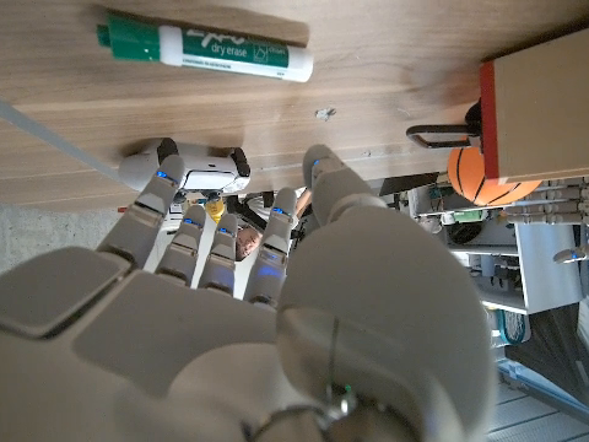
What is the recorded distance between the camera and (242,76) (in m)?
0.200

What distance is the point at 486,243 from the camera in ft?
7.983

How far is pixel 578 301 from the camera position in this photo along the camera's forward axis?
197.5 cm

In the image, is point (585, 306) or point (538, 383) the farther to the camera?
point (538, 383)

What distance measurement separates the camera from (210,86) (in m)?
0.205

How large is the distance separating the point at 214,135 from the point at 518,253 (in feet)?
7.288

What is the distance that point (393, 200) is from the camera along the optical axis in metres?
2.602

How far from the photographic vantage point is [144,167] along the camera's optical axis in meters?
0.281

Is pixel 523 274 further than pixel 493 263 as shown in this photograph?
No

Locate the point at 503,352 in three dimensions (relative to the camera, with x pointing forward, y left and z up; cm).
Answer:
(234.0, -165.3, -97.9)

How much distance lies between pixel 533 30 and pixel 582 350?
2.584 meters

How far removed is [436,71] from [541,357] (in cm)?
270.0

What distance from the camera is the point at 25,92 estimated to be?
169 millimetres

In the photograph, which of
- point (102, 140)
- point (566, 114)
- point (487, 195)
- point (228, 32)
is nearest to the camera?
point (228, 32)

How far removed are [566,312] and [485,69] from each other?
2.530 metres

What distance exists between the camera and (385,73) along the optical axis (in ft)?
0.773

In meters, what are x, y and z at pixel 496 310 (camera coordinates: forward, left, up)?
(2.103, -1.431, -0.594)

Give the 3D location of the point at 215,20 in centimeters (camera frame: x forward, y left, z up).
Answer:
(14.6, 4.4, 10.0)

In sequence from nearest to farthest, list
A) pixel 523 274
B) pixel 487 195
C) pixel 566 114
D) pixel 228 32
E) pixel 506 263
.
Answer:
pixel 228 32 < pixel 566 114 < pixel 487 195 < pixel 523 274 < pixel 506 263

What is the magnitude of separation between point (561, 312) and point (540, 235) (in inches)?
21.24

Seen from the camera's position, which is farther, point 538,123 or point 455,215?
point 455,215

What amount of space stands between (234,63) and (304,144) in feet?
0.766

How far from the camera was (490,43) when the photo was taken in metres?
0.223
